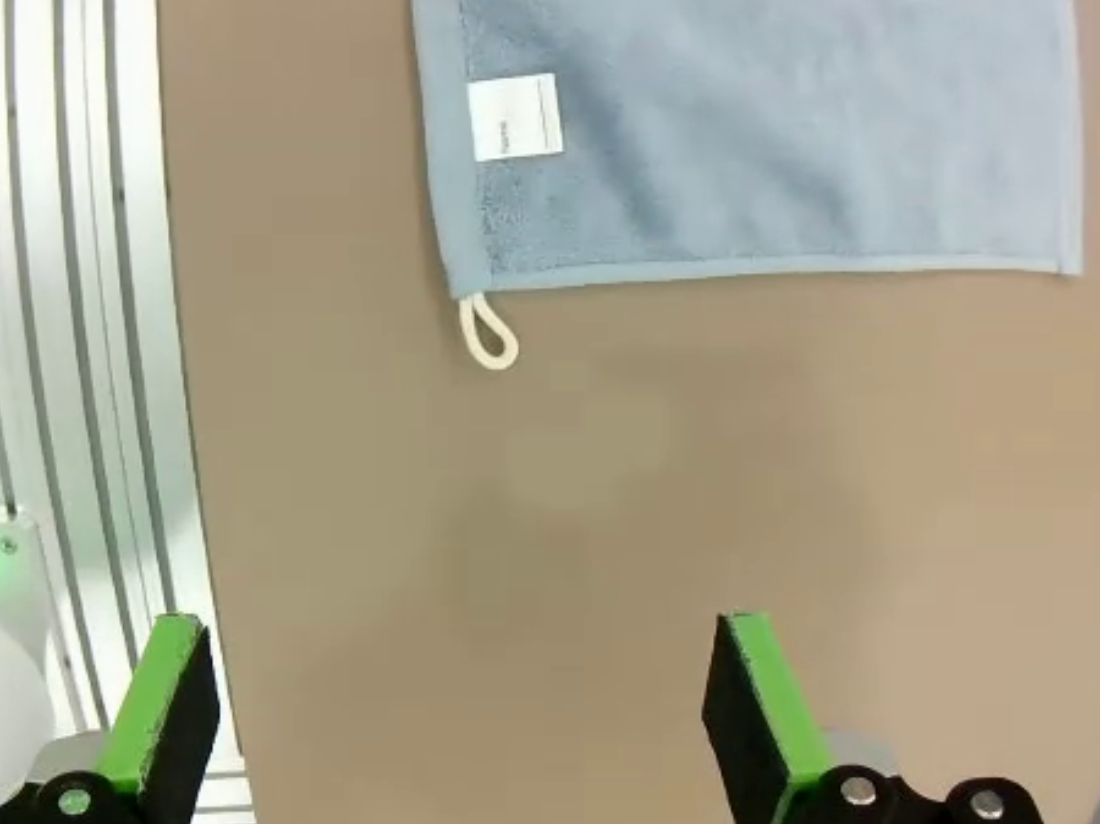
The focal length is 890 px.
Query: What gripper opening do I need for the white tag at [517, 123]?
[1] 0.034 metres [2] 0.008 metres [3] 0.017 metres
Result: 1
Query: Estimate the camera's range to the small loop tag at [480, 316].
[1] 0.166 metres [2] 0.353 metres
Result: 2
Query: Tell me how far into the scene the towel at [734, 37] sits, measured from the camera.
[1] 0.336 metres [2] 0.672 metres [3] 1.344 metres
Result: 1
